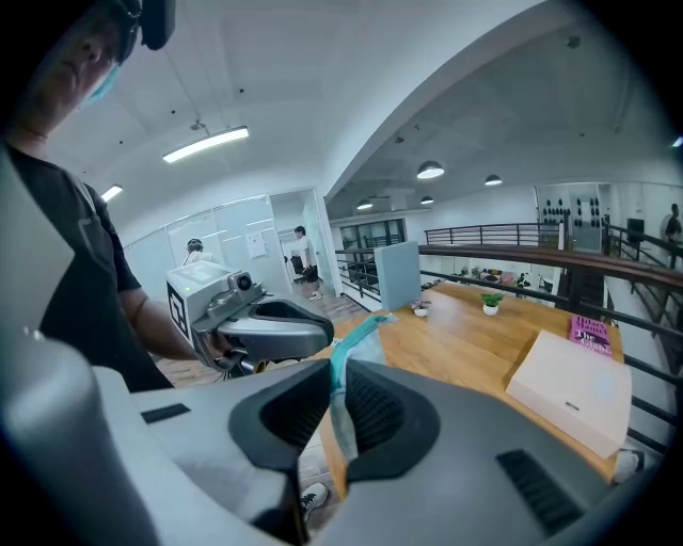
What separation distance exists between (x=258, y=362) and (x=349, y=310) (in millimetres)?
2646

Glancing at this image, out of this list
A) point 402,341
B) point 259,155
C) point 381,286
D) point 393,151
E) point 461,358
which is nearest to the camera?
point 461,358

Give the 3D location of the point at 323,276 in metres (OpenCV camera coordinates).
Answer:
(-0.440, -0.051, 4.067)

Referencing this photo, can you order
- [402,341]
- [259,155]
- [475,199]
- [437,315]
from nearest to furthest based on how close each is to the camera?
[402,341]
[437,315]
[259,155]
[475,199]

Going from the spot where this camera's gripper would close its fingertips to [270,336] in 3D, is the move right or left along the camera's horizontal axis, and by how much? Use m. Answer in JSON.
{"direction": "left", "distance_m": 0.053}

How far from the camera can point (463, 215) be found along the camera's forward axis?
5.144 m

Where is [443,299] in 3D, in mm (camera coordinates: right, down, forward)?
(550, 109, 780)

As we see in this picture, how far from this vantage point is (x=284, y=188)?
2.774 meters

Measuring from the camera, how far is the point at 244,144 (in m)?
2.146

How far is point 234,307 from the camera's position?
15.6cm

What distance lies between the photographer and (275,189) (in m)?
2.731

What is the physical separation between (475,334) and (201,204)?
3.951 metres

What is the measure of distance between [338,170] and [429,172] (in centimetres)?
165.9

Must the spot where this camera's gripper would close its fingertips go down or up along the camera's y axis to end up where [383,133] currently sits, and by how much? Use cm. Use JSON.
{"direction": "up", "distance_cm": 146.5}

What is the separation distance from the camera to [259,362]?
15.9cm

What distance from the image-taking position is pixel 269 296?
189 millimetres

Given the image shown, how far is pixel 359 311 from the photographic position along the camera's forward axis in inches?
103.68

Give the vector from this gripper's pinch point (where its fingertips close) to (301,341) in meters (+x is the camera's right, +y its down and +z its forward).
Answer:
(-0.025, -0.002, 0.018)

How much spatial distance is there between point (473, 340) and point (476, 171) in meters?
6.401

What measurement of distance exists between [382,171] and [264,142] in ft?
12.104

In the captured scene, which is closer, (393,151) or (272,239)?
(272,239)

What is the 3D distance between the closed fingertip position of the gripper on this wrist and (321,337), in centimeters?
2.2

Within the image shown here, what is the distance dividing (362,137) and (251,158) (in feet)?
7.731

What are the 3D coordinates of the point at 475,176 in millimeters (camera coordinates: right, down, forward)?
(4450, -3401, 3886)

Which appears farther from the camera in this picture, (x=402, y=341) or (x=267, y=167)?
(x=267, y=167)

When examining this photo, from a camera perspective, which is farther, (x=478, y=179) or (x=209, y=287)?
(x=478, y=179)

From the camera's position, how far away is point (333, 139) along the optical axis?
6.601ft
